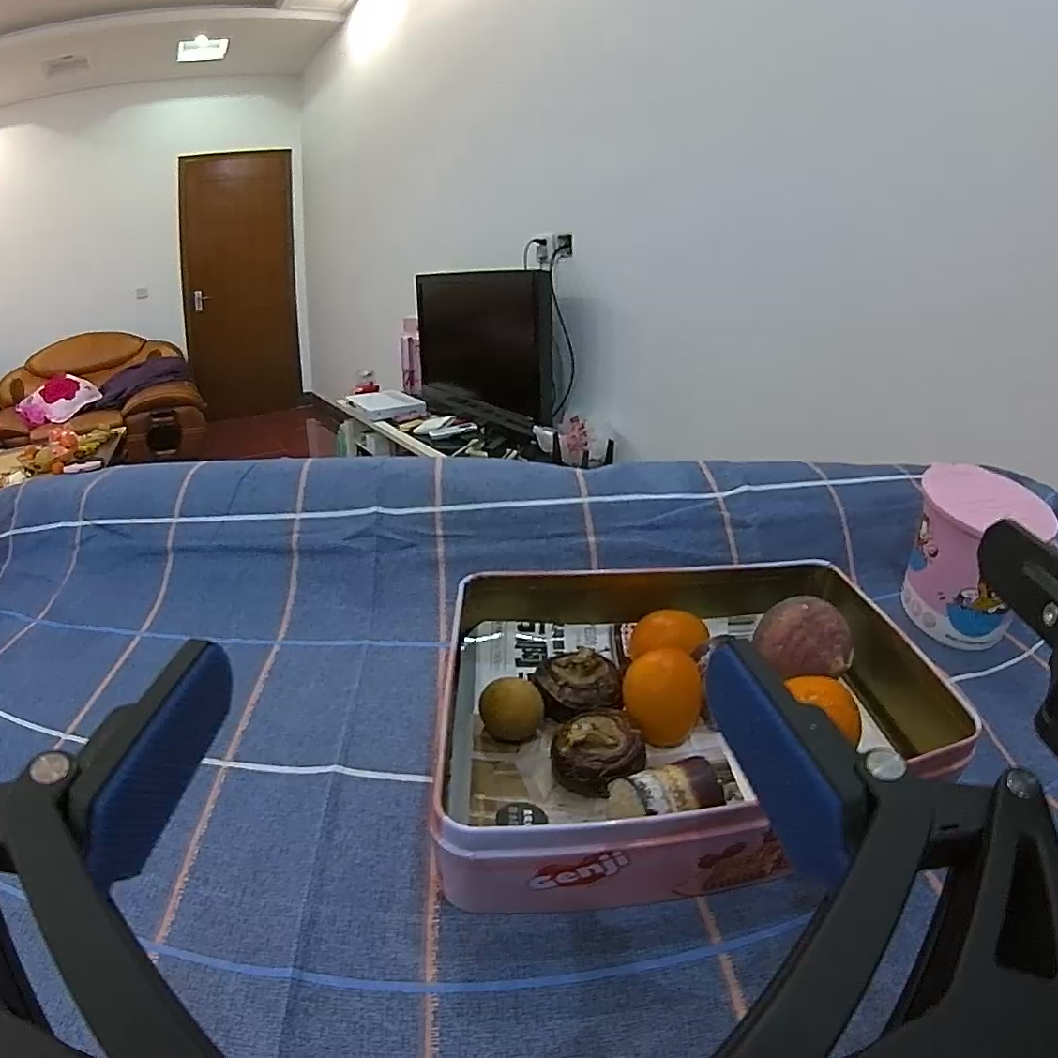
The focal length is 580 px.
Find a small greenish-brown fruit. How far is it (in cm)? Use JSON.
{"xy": [511, 709], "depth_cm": 21.9}
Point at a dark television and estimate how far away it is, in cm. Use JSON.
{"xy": [483, 346], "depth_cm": 181.3}
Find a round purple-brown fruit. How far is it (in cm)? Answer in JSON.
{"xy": [804, 637], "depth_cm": 21.4}
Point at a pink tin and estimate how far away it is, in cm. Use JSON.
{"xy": [708, 857], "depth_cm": 13.5}
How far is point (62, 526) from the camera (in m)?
0.36
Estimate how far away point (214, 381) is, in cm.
400.8
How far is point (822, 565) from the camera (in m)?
0.26
